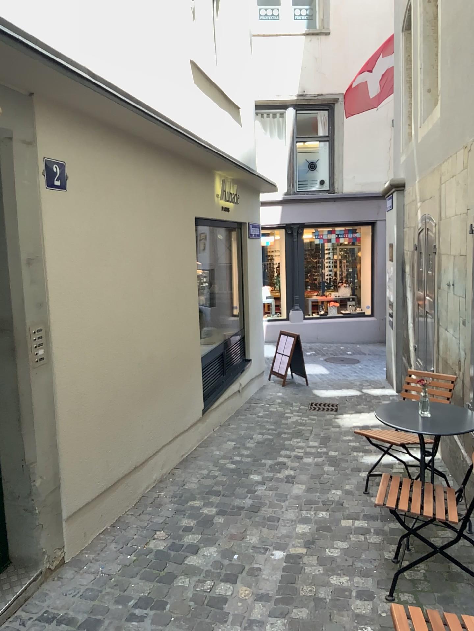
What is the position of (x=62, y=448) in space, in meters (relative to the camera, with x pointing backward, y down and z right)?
(-2.76, 0.71, -0.92)

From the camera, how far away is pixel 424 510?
2.55m

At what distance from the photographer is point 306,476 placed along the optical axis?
13.9 ft

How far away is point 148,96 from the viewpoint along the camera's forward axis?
3938 millimetres

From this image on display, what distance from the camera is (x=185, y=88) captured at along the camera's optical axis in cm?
478

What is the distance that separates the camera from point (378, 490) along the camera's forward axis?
9.00 ft

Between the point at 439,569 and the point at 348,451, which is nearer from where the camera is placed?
the point at 439,569

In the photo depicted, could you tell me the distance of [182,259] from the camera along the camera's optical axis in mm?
4621

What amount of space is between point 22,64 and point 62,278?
1046 mm

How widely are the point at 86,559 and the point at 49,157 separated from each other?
215 cm

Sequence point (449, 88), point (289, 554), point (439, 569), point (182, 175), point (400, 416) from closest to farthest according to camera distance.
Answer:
point (439, 569) → point (289, 554) → point (400, 416) → point (449, 88) → point (182, 175)

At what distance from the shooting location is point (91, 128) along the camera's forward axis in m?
3.11

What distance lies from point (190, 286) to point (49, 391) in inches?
89.5

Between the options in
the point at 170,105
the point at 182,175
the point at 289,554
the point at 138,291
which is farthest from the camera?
the point at 182,175

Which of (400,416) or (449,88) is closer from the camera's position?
(400,416)

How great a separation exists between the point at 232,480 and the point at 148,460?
681mm

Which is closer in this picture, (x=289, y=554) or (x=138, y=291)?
(x=289, y=554)

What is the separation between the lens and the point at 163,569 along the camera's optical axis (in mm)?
2820

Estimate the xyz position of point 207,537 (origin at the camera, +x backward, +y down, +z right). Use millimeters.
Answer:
(-3188, 1350, -184)

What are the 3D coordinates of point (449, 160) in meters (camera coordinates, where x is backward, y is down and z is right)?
(-4.26, -1.24, 1.70)

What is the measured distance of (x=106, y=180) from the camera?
129 inches

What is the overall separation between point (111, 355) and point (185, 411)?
1573 millimetres

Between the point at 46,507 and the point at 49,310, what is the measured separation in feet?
3.31
